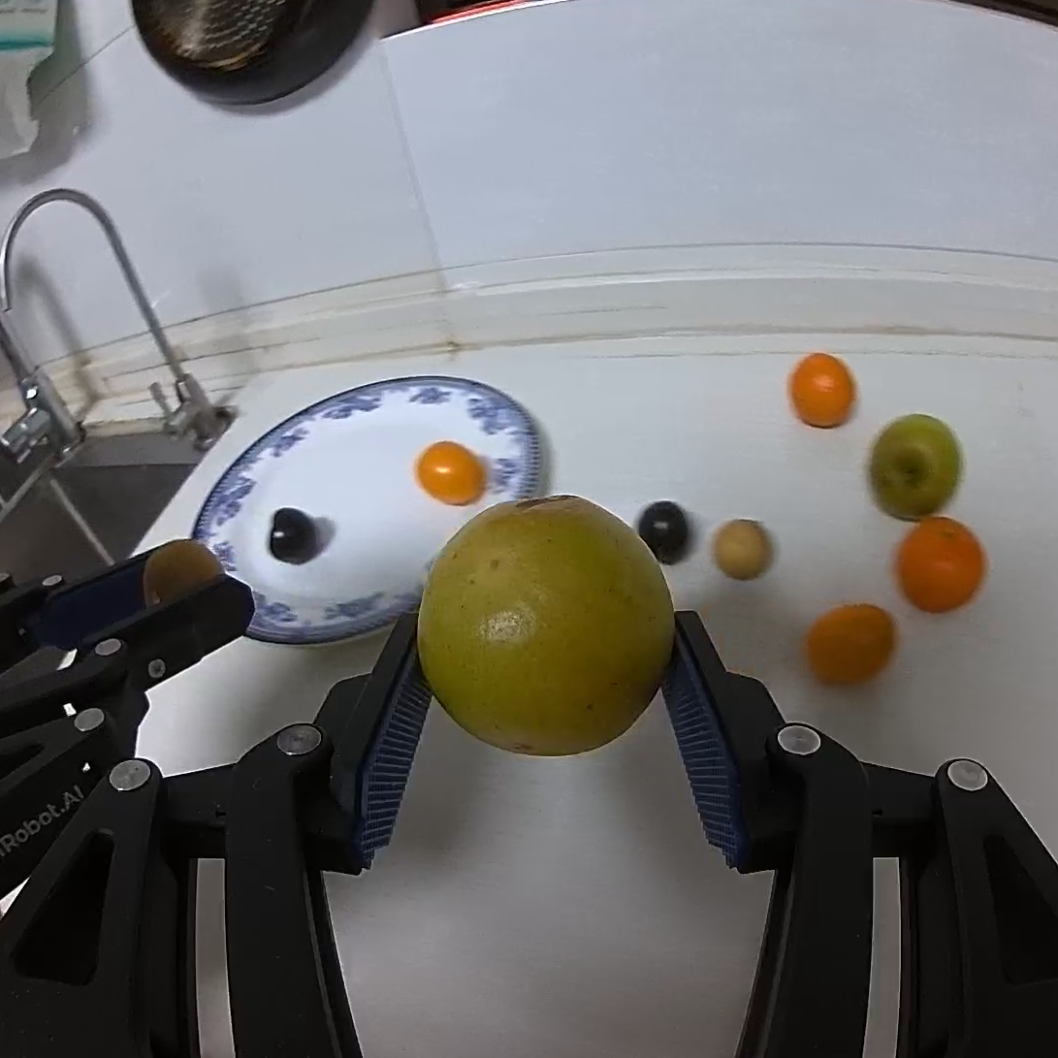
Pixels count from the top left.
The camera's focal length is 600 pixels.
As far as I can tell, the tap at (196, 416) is 18 inches from the camera.
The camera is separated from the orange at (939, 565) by 8 inches.
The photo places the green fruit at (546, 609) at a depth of 4 inches.
